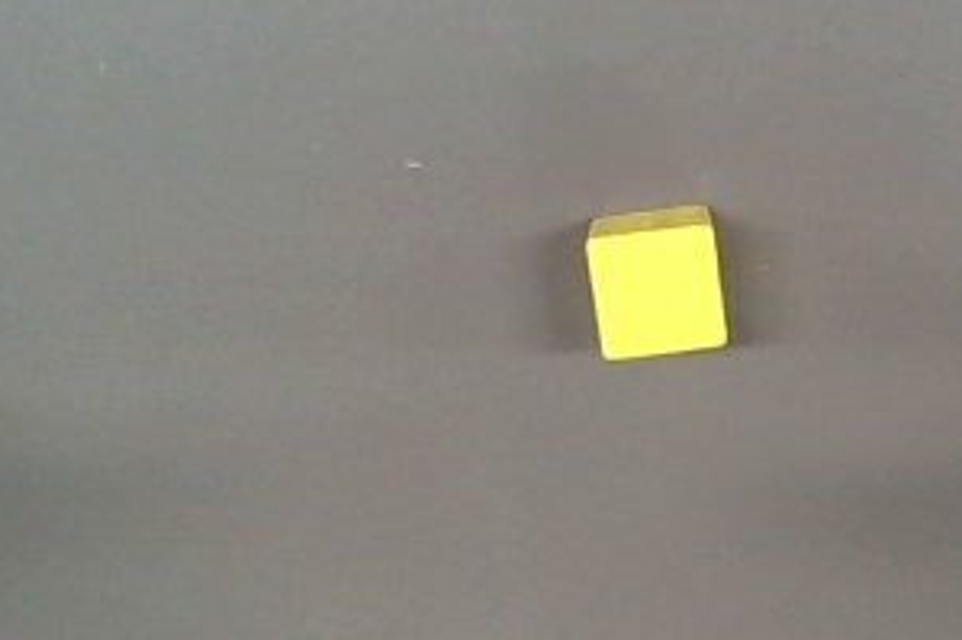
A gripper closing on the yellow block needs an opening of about five centimetres.
